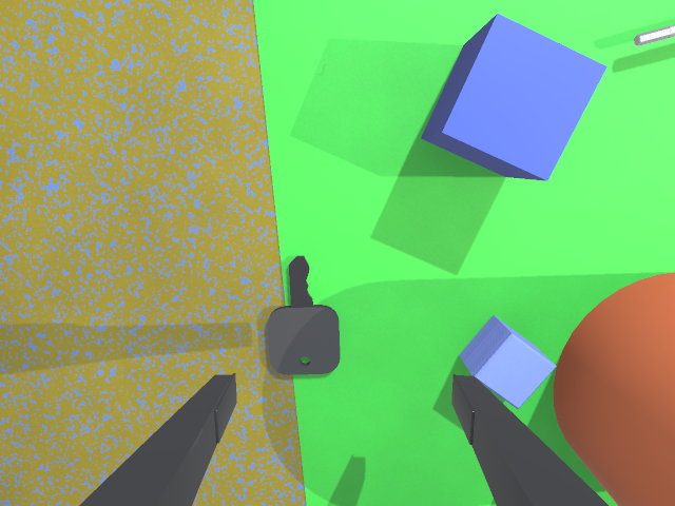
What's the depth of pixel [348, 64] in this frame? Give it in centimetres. 15.8 centimetres
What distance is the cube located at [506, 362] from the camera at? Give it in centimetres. 15.7 centimetres
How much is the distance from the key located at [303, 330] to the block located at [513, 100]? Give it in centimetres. 10.6 centimetres
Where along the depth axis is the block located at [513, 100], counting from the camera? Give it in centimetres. 12.7 centimetres
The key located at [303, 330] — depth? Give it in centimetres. 17.4 centimetres
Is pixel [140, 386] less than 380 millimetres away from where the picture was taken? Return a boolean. true
